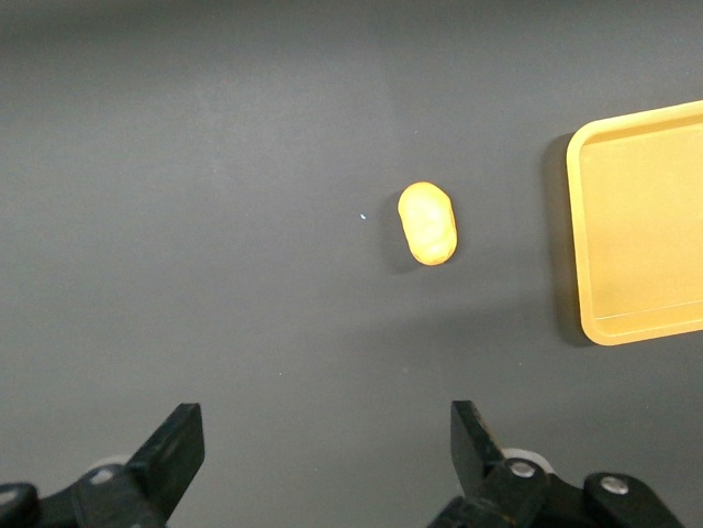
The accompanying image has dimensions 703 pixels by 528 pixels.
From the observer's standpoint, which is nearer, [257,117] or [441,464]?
[257,117]

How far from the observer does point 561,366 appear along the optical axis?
1.774ft

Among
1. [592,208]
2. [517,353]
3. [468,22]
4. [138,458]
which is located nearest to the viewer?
[138,458]

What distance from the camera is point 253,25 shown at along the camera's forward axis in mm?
467

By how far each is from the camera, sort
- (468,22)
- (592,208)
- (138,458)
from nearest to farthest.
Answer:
(138,458)
(468,22)
(592,208)

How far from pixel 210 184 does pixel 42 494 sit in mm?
483

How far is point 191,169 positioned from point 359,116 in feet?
0.67

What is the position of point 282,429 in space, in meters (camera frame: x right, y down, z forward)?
(-0.094, 0.210, 0.556)

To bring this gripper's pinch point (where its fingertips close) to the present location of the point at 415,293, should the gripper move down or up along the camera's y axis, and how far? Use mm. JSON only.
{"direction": "up", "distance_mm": 32}

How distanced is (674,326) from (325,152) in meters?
0.46

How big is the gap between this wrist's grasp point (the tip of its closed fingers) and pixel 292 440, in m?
0.43

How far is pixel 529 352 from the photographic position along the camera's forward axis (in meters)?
0.54

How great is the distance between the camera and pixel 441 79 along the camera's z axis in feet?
1.57

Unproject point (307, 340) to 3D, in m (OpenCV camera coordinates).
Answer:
(-0.060, 0.090, 0.534)

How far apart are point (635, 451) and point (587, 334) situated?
0.651 feet

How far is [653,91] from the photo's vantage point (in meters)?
0.48

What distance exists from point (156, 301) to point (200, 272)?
6.9 centimetres

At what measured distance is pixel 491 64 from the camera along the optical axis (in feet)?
1.56

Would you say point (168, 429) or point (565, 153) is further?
point (565, 153)

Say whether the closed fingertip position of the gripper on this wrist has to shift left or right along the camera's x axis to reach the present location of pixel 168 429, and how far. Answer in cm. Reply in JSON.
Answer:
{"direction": "left", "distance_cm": 4.7}

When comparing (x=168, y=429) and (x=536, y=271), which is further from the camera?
(x=536, y=271)

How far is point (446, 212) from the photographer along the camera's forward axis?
1.507ft

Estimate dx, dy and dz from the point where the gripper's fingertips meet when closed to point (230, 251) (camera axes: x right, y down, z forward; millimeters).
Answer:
(-140, -83, 348)

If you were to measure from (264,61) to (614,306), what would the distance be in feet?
1.67

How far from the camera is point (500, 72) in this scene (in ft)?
1.56

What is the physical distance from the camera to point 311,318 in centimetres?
52.8

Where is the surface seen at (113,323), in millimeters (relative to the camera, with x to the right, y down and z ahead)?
(-302, 69, 529)
